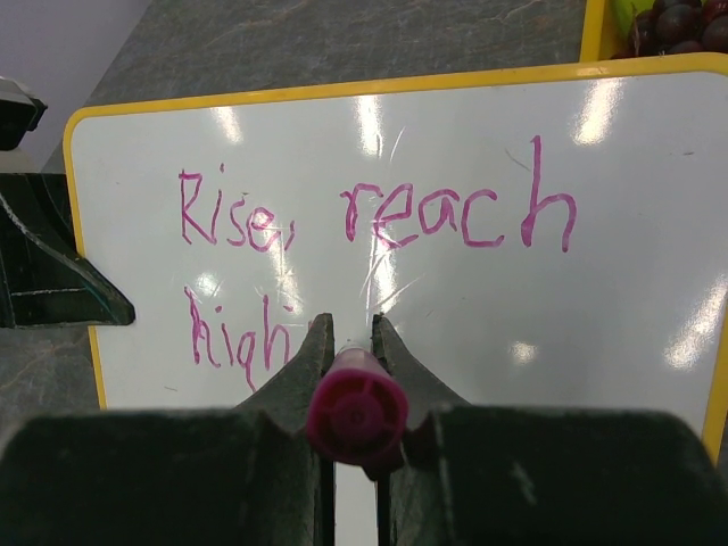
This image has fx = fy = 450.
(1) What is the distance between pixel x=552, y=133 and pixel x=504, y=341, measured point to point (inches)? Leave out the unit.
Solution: 3.3
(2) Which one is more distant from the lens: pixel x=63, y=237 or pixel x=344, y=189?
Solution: pixel x=63, y=237
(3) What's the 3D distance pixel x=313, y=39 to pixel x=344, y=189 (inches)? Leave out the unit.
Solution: 15.5
